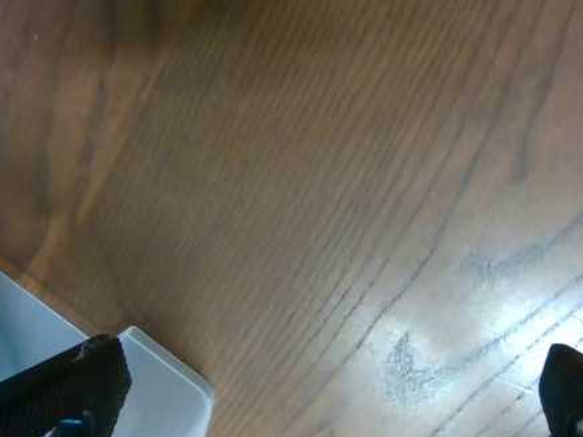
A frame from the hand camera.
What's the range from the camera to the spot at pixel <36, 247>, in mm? 250 mm
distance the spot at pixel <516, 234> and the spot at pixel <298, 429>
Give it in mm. 166 mm
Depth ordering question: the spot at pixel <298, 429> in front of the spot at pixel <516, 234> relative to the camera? no
